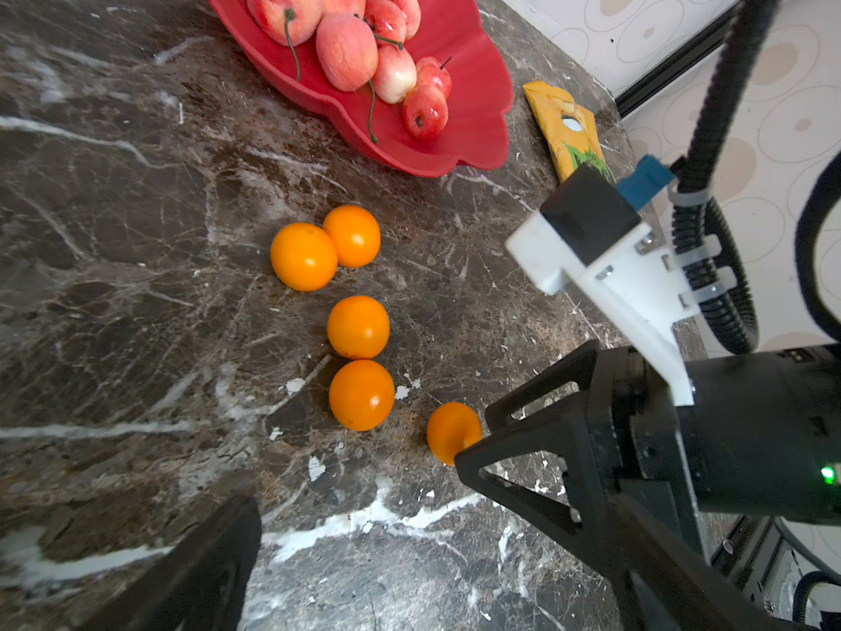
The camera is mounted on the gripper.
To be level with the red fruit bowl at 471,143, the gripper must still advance 247 millimeters.
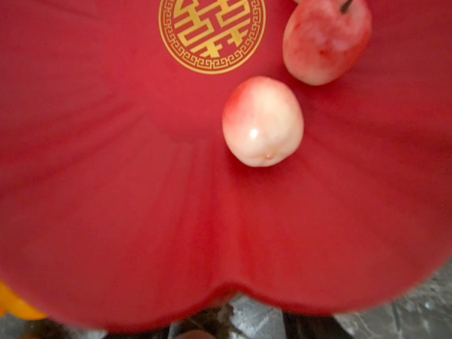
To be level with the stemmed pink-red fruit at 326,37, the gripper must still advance 28 millimeters.
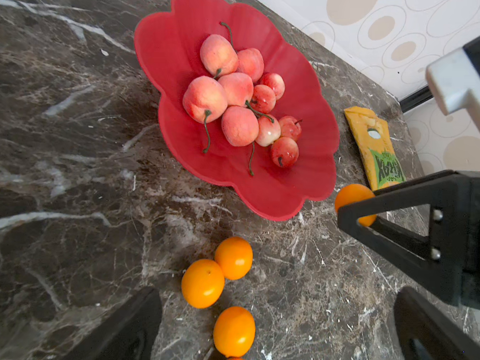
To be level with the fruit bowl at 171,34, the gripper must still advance 193 millimeters.
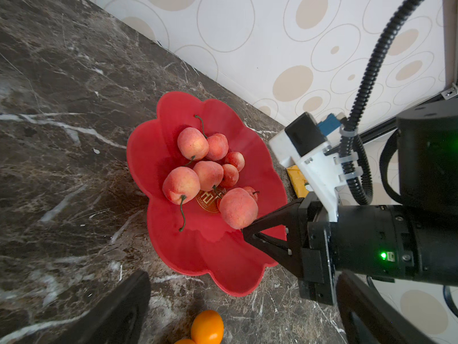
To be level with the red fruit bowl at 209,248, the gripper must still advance 113 millimeters.
